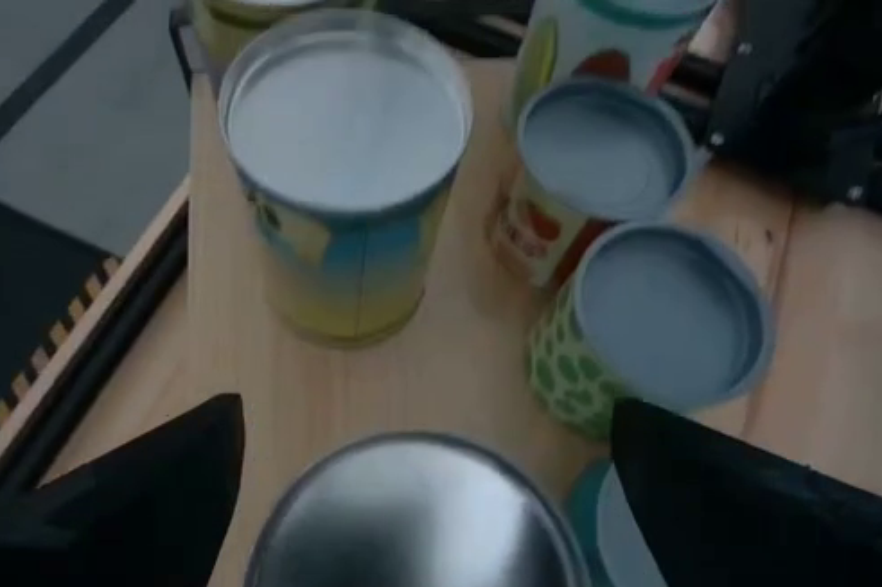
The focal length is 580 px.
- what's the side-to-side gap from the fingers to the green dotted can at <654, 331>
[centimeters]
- 7.5 centimeters to the right.
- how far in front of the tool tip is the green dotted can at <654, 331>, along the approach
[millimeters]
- 77 millimeters.
